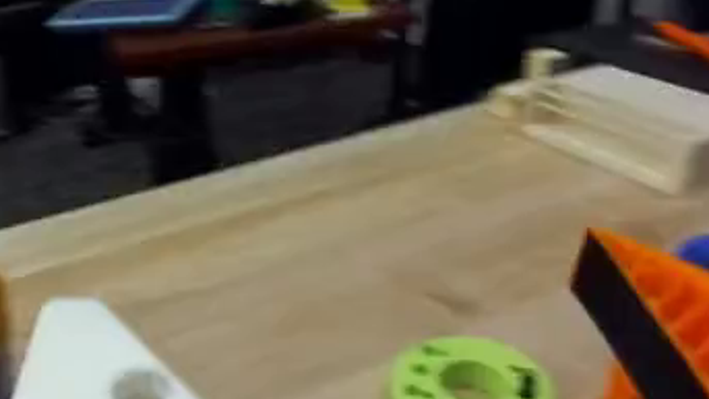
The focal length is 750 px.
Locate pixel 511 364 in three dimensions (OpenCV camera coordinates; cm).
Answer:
(8.9, 9.5, 45.5)

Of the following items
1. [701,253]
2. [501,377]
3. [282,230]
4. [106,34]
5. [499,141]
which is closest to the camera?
[501,377]

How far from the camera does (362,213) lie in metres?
0.658

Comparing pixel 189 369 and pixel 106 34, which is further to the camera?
pixel 106 34

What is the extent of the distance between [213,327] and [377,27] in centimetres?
127.8

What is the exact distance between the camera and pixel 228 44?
1.545 m

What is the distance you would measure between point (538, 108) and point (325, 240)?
0.318 meters

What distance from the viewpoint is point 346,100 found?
3.464 metres

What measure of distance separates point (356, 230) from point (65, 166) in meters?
2.505

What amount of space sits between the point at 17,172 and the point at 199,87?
4.916 ft

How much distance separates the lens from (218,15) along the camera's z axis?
1703 mm

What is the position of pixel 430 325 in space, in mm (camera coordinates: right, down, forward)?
(49, 84, 519)

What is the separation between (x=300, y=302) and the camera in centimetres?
53.9

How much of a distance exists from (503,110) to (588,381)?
43.1cm

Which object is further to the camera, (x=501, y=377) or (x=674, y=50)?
(x=674, y=50)

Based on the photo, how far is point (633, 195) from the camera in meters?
0.696

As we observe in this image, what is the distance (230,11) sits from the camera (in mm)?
1716

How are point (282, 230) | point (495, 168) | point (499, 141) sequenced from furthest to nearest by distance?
point (499, 141)
point (495, 168)
point (282, 230)

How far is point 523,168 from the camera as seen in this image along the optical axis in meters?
0.742

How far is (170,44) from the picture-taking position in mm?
1518

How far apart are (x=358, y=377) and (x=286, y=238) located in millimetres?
177

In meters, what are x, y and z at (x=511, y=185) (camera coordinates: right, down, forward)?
(0.138, -0.013, 0.710)

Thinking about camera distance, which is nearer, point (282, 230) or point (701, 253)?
point (701, 253)
